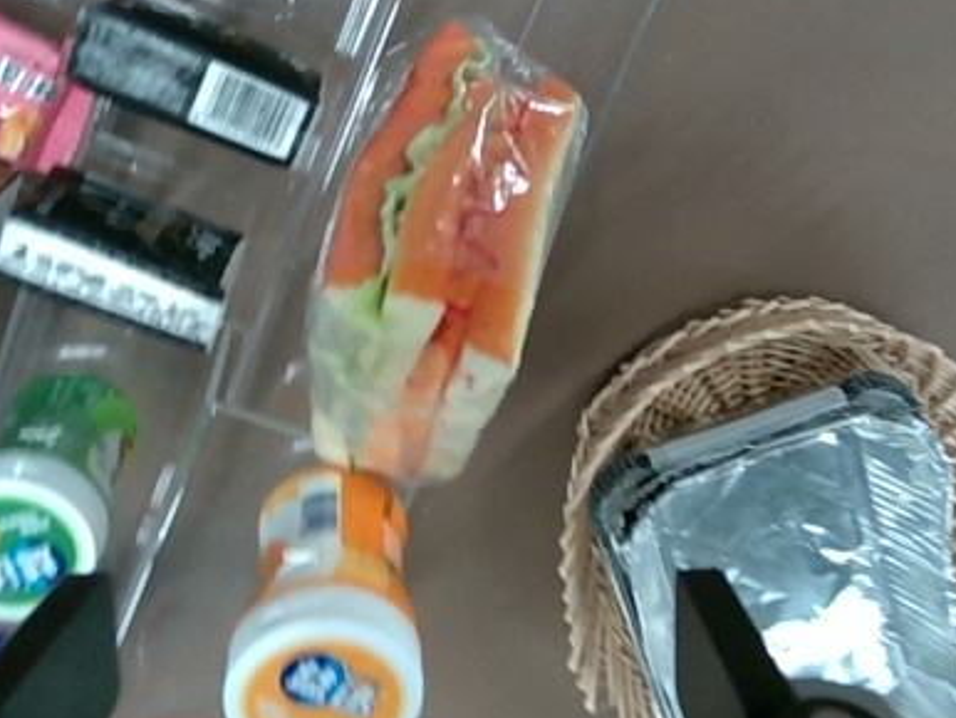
Sweeping sideways from the photo's centre, which direction gets you to the edge without ever passing the orange-lidded cup, right or left?
right
Suppose a robot must pull the foil container seen at (813,560), not push it, so it ends up further off-centre in the image. Which side of the foil container seen at (813,560) should the gripper hold, left or right?
right
